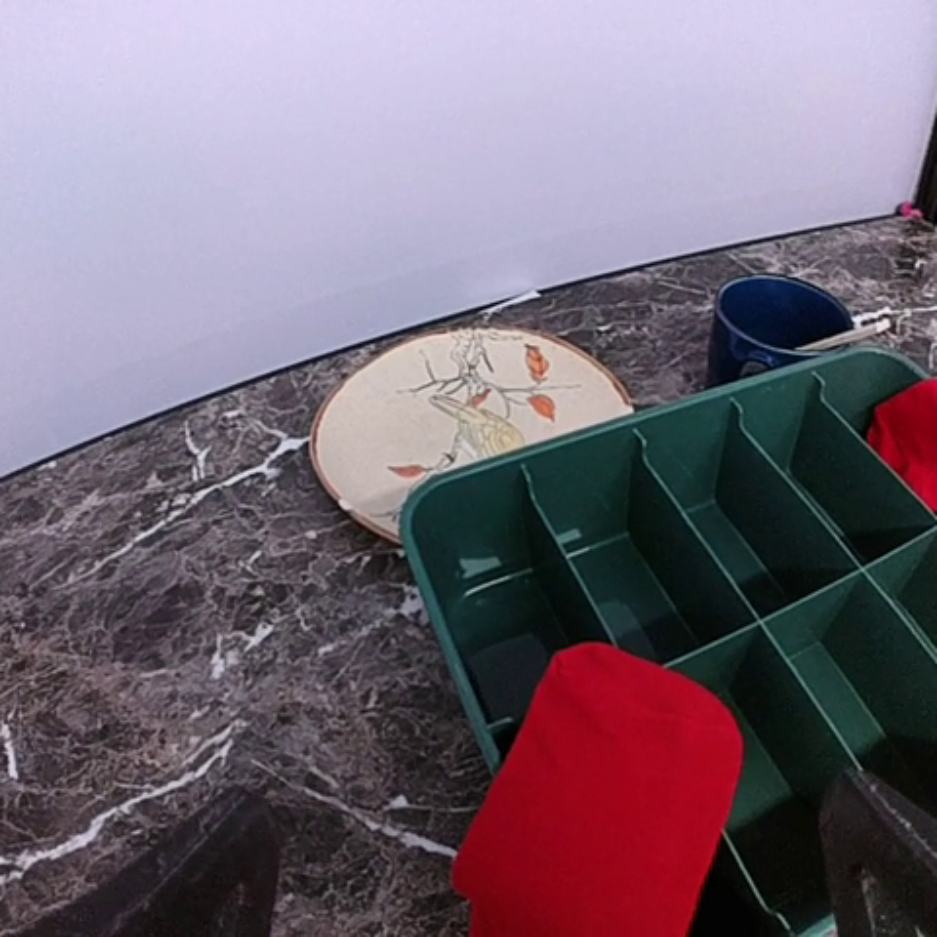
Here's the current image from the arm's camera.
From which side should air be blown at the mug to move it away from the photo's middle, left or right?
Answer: left
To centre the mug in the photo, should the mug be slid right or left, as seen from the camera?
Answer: left
